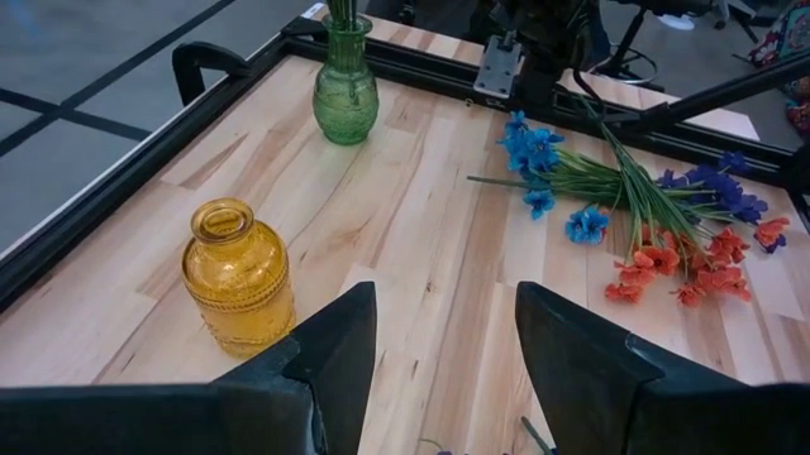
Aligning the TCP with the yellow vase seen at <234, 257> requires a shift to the left.
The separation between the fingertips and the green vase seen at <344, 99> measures 37.8 centimetres.
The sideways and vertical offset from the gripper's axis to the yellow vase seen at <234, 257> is 11.5 centimetres to the left and 4.3 centimetres down.
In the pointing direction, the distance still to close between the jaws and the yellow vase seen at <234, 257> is 12.7 centimetres.
